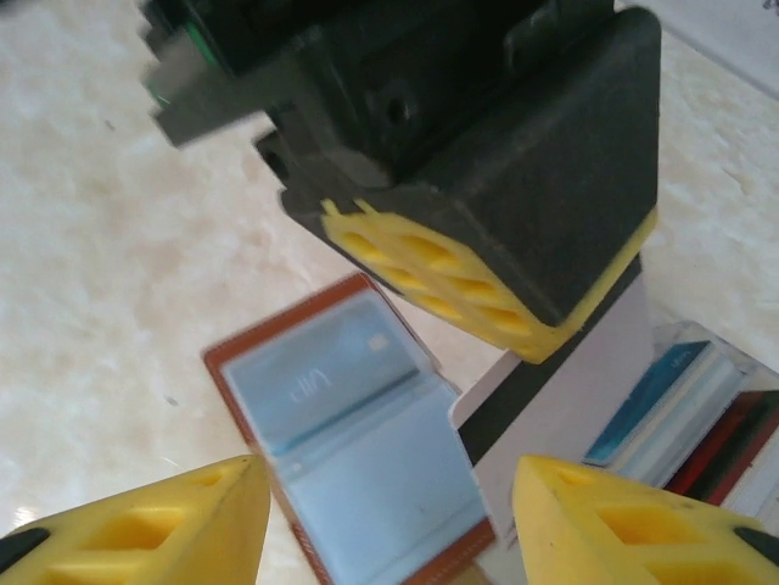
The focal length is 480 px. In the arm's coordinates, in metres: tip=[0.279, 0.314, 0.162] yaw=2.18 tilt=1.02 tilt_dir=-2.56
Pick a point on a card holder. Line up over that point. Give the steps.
Card holder: at (334, 390)
Where the gripper would land: (374, 549)
Error right in the picture: about -0.022 m
Error up in the picture: about 0.073 m
Picture right, in the arm's axes = (cos(yaw), sin(yaw)) = (cos(2.18), sin(2.18)) = (-0.572, 0.820)
Picture up, in the arm's axes = (-sin(yaw), cos(yaw)) = (-0.820, -0.572)
Move = error right * picture right + error up * picture up = -0.022 * (-0.572, 0.820) + 0.073 * (-0.820, -0.572) = (-0.047, -0.060) m
New position = tip + move = (0.279, 0.314) + (-0.047, -0.060) = (0.232, 0.254) m
Distance to move = sqrt((-0.047)^2 + (-0.060)^2) = 0.076 m
Lined up already (within 0.02 m)? 0.076 >= 0.02, so no
